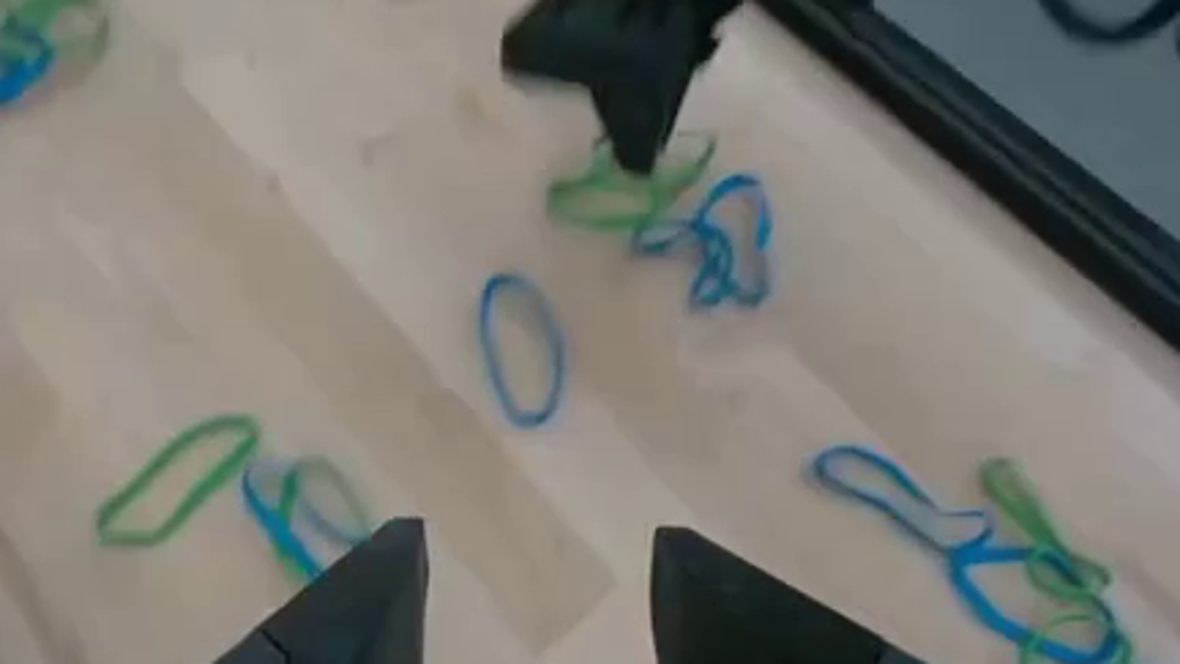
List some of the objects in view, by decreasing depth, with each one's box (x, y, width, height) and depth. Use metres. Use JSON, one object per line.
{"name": "blue rubber band", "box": [631, 172, 142, 137], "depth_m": 0.433}
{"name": "green rubber band", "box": [981, 459, 131, 145], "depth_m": 0.397}
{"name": "green rubber band", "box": [96, 415, 163, 132], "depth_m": 0.385}
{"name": "blue rubber band", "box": [240, 459, 85, 123], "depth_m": 0.366}

